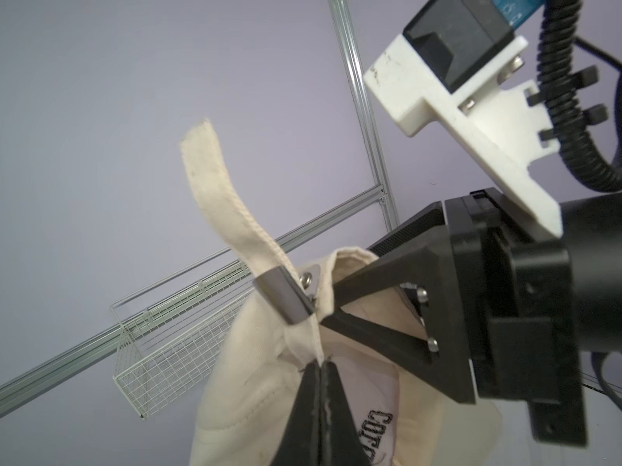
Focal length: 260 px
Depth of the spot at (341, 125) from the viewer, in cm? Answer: ~70.4 cm.
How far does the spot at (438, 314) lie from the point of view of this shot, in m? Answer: ~0.100 m.
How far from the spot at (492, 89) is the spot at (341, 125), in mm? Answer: ~646 mm.
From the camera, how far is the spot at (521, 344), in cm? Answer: ~7.9 cm.
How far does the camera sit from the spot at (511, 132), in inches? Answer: ~3.9 in.
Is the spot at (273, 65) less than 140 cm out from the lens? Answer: Yes.
